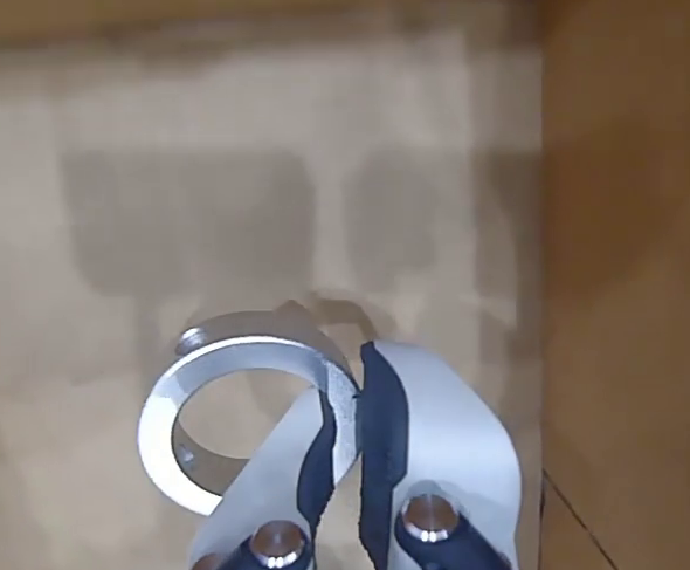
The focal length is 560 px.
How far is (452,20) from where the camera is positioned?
160mm

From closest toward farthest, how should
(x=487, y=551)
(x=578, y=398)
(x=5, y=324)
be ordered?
(x=487, y=551)
(x=578, y=398)
(x=5, y=324)

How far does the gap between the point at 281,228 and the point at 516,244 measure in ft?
0.23

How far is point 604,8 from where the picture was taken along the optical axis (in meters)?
0.12

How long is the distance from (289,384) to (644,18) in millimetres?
129

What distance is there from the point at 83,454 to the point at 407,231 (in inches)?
5.06

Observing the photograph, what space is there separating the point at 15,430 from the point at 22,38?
0.12 metres

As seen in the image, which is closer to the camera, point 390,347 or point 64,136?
point 390,347

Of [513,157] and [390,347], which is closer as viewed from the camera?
[390,347]

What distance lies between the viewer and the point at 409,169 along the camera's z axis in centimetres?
16.7

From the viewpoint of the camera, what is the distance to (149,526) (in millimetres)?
186

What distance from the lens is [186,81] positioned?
163mm

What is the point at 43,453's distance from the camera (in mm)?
181

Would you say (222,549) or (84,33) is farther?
(84,33)

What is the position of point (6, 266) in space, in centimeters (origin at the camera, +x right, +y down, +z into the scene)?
(-10.2, -0.6, 17.1)

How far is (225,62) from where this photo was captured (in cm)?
16.2

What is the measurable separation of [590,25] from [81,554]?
0.22 meters

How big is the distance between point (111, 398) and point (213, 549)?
10.9cm

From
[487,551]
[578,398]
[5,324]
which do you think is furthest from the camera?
[5,324]

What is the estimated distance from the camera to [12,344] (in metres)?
0.17

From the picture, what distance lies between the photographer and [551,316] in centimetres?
16.5

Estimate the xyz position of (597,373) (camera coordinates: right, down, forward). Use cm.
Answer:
(6.2, 2.2, 13.6)

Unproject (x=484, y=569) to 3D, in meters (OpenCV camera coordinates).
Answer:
(0.020, 0.041, 0.075)
